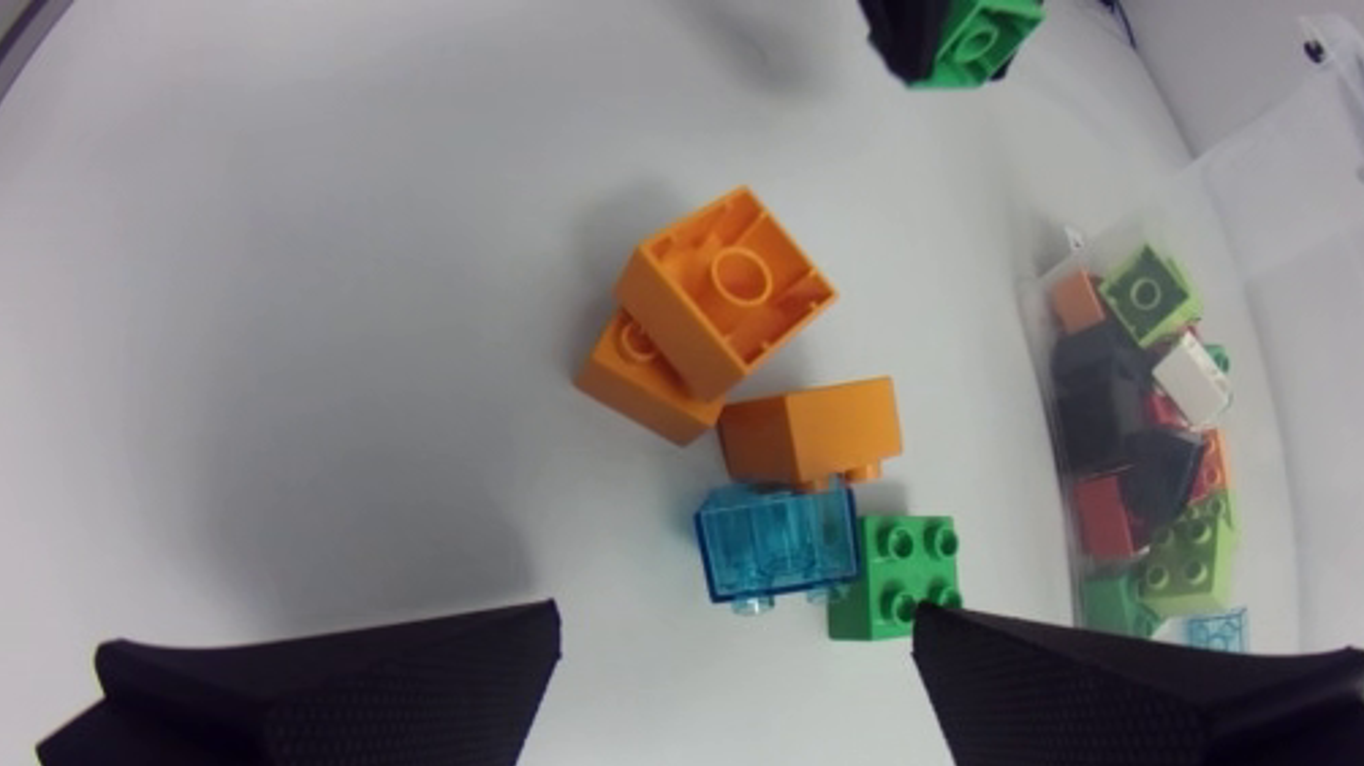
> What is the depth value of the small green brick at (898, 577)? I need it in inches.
The camera is separated from the small green brick at (898, 577) by 6.0 in.
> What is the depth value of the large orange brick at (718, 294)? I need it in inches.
The camera is separated from the large orange brick at (718, 294) by 4.5 in.
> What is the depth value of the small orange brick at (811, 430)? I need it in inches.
The camera is separated from the small orange brick at (811, 430) by 5.2 in.
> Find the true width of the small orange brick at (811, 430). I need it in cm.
For the small orange brick at (811, 430), the width is 2.2 cm.
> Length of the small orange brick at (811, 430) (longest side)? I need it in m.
The true length of the small orange brick at (811, 430), not its pixel size, is 0.043 m.
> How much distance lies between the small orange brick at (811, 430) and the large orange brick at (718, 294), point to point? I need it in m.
The actual distance between the small orange brick at (811, 430) and the large orange brick at (718, 294) is close to 0.036 m.
